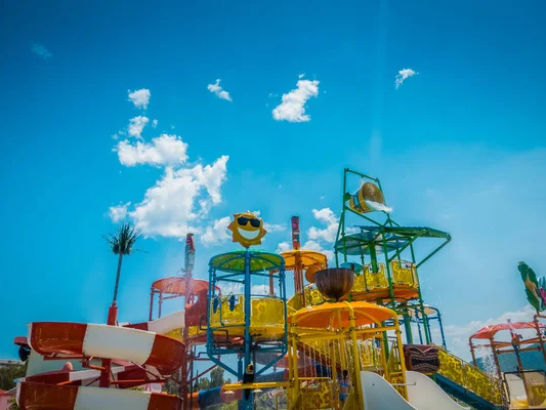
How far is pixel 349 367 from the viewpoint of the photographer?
12227mm

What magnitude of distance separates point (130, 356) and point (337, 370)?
7998 mm

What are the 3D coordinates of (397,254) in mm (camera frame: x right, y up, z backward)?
(6646, -2670, -21658)

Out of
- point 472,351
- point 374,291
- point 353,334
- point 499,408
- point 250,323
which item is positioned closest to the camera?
point 353,334

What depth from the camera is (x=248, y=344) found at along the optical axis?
11822 millimetres

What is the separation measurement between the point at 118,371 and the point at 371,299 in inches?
455

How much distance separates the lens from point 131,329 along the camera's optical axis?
10.4m

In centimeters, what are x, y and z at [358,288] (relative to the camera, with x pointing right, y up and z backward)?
(392, -387, -1883)

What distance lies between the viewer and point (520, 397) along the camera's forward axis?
15.0m

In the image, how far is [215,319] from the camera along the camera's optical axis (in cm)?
1215

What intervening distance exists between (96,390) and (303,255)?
12726mm

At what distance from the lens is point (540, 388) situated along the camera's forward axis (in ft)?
45.7

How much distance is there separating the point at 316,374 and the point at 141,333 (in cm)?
775

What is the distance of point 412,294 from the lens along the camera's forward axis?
1936cm

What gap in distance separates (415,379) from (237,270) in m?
6.46

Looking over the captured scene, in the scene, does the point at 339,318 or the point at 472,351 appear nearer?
the point at 339,318

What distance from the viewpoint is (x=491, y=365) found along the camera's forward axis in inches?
1041

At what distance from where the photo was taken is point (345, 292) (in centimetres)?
1167

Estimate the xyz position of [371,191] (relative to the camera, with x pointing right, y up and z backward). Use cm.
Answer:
(511, 69, -2120)

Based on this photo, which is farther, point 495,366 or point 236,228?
point 495,366

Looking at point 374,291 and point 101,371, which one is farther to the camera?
point 374,291

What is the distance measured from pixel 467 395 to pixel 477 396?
1.22 feet

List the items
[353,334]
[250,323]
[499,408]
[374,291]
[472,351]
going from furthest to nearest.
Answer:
[472,351] > [374,291] > [499,408] > [250,323] > [353,334]
